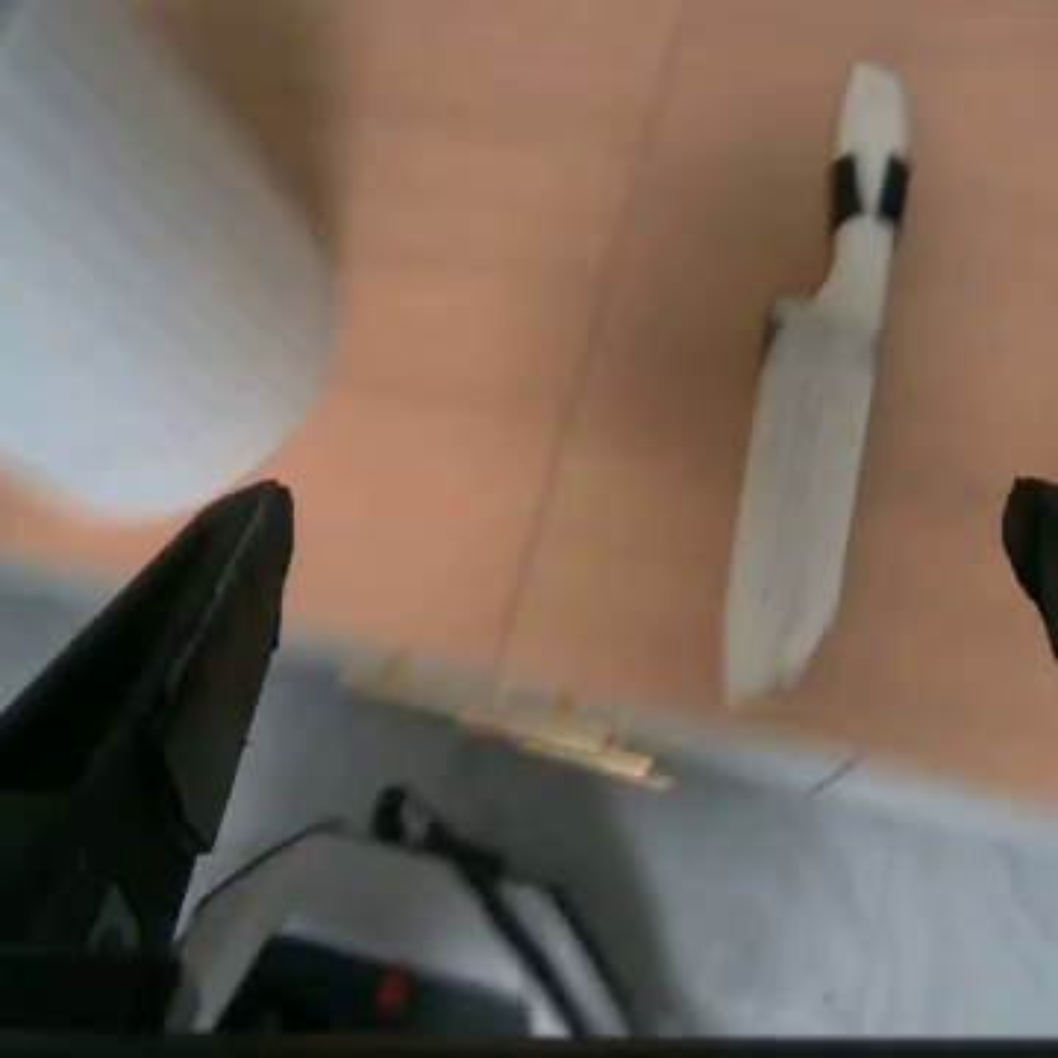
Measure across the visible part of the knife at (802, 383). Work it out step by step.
True size: about 4.5 cm
Opposite edges: (759, 376), (872, 395)
Apparent size = sqrt((872 - 759)^2 + (395 - 376)^2) = 115 px
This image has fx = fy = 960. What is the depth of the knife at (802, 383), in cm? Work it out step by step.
Depth = focal length * true size / apparent size = 960 * 4.5 / 115 = 37.6 cm
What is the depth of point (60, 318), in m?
0.307
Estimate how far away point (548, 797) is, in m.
1.139
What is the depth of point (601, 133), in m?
0.458
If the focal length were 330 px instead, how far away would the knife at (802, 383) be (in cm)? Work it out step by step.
Depth = focal length * true size / apparent size = 330 * 4.5 / 115 = 12.9 cm
